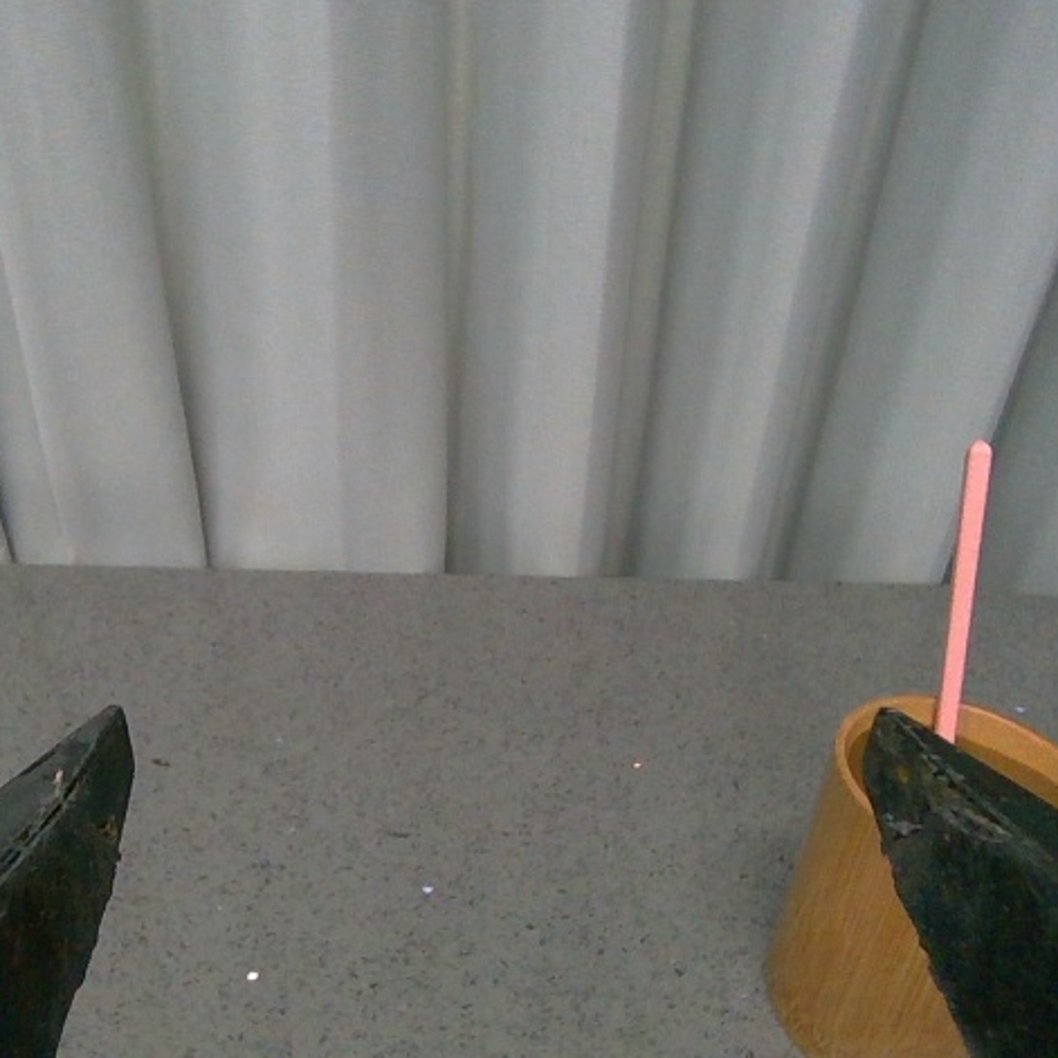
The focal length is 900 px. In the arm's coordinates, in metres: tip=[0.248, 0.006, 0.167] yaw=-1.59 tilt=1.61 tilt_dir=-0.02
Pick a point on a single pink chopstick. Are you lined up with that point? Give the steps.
Single pink chopstick: at (962, 589)
Where the gripper would land if it went straight down: below the image
Error right in the image ≈ 0.185 m
Error up in the image ≈ 0.191 m
Image right, in the arm's axes = (cos(yaw), sin(yaw)) = (cos(-1.59), sin(-1.59)) = (-0.019, -1.000)
Image up, in the arm's axes = (-sin(yaw), cos(yaw)) = (1.000, -0.019)
Move = error right × image right + error up × image up = 0.185 × (-0.019, -1.000) + 0.191 × (1.000, -0.019) = (0.187, -0.189) m
New position = tip + move = (0.248, 0.006) + (0.187, -0.189) = (0.435, -0.183) m
Length of the move = √(0.187² + (-0.189)²) = 0.266 m
Lined up (within 0.02 m)? 0.266 ≥ 0.02, so no
